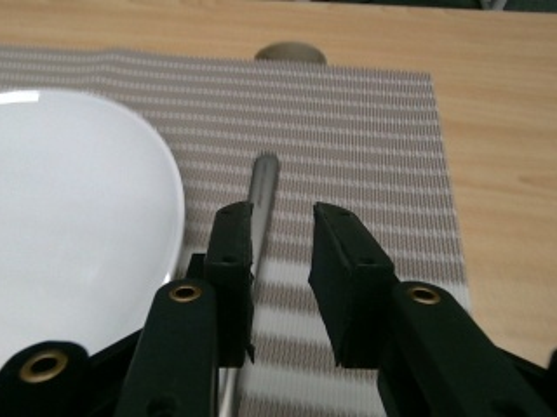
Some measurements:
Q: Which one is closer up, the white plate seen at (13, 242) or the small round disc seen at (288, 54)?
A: the white plate
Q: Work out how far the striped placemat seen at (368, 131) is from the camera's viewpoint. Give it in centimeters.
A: 22.1 centimeters
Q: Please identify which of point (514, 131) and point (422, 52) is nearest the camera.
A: point (514, 131)
